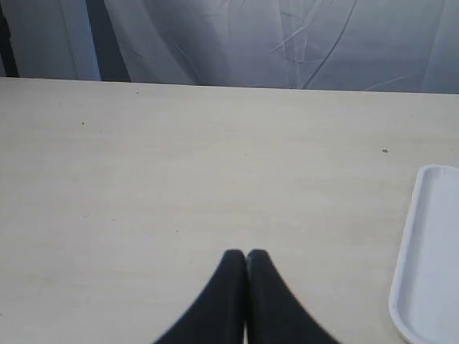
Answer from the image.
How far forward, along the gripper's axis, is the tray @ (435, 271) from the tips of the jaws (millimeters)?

188 mm

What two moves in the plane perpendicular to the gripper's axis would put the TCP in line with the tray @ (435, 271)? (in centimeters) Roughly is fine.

16 cm right, 13 cm down

